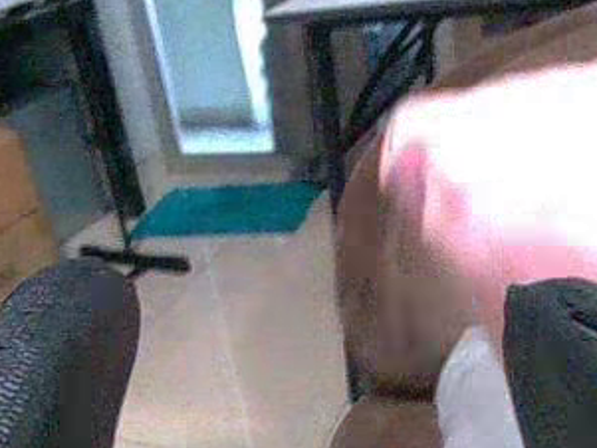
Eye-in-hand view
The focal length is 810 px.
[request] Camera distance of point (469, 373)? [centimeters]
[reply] approximately 66 cm
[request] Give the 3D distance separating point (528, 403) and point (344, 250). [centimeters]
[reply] approximately 74 cm
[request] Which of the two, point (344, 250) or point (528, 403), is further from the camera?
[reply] point (344, 250)
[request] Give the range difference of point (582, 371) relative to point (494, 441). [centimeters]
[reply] approximately -51 cm
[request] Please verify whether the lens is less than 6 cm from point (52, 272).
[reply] no
